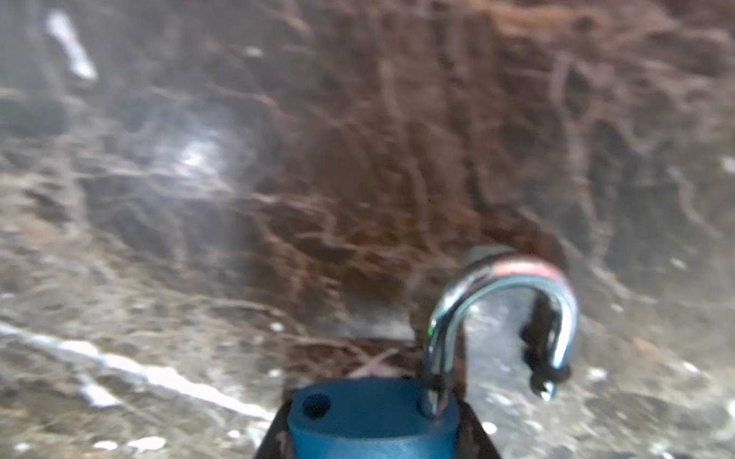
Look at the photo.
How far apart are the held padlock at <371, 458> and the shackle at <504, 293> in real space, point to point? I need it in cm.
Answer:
4.3 centimeters
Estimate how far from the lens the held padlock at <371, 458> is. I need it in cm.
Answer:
8.1 centimeters
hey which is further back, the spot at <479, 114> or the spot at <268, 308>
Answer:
the spot at <268, 308>
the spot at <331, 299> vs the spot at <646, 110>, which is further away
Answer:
the spot at <331, 299>
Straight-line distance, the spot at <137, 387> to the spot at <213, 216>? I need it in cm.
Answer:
5.3 centimeters
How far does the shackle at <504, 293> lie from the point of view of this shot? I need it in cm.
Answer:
7.9 centimeters
